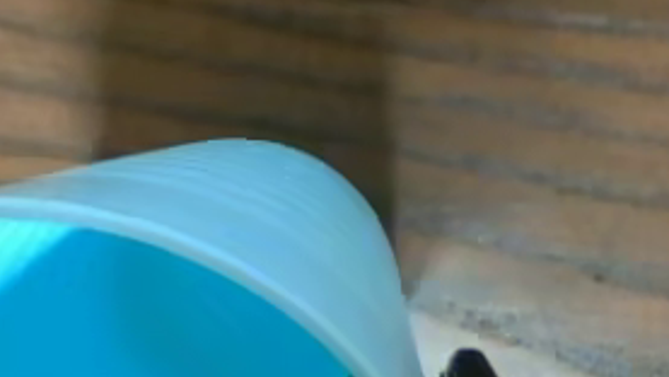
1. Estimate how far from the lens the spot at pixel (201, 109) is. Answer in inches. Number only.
6.0
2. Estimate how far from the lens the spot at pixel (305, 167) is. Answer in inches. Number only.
5.6
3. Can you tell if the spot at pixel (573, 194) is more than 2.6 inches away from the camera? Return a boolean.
True
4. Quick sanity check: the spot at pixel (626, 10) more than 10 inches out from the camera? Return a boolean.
False
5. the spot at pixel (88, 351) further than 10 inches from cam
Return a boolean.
False
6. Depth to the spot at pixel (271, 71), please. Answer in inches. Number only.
5.8
